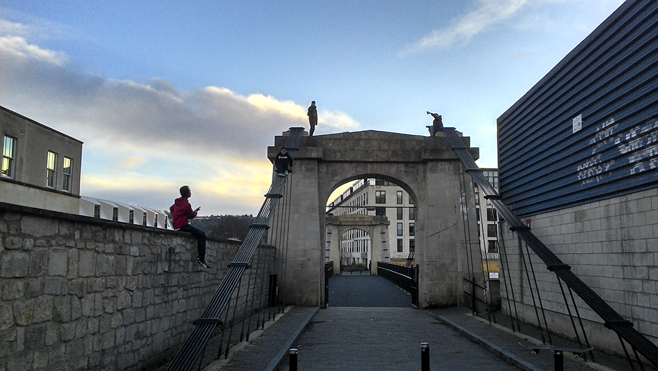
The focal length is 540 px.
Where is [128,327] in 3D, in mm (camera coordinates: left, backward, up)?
(2247, -6074, -1592)

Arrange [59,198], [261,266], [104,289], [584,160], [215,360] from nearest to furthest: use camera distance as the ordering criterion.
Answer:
[104,289]
[215,360]
[584,160]
[261,266]
[59,198]

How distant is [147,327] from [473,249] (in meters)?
12.1

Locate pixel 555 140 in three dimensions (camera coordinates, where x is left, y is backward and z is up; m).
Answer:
(-4.21, -10.08, 0.83)

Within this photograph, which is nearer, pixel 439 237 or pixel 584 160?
pixel 584 160

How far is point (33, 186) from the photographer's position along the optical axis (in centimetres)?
2303

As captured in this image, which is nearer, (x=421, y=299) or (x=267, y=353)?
(x=267, y=353)

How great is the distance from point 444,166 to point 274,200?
6.92 meters

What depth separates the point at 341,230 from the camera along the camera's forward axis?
44.9 metres

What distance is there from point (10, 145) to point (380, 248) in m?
29.2

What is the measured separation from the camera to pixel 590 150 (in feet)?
28.5

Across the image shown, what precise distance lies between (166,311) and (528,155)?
803 centimetres

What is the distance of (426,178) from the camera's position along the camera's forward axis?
1703 centimetres

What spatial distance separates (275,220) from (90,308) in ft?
39.6

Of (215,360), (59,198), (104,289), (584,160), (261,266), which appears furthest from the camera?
(59,198)

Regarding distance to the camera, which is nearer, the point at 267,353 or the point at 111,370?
the point at 111,370

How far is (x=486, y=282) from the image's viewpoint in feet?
51.2

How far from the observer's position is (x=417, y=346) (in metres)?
9.58

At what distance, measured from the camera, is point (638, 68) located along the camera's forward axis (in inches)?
292

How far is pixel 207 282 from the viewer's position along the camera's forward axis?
9266 millimetres

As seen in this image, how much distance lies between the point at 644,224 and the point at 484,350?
341cm

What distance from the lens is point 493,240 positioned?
65.0 meters

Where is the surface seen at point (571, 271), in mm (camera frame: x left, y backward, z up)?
(-4015, -8953, -1429)
